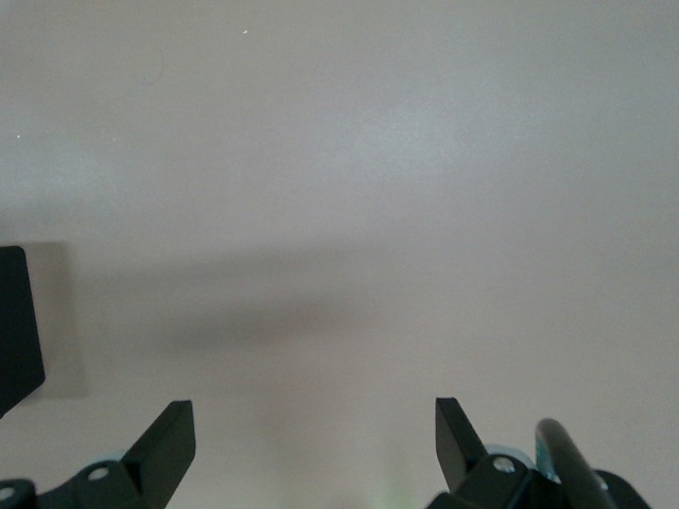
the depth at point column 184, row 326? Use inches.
24.9 in
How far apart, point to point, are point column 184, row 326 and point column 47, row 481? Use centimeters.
36.9 cm
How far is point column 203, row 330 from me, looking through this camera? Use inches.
24.9 in
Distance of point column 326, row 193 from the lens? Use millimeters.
595 mm
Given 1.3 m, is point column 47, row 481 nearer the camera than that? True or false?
true
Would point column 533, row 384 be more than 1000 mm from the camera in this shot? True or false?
false
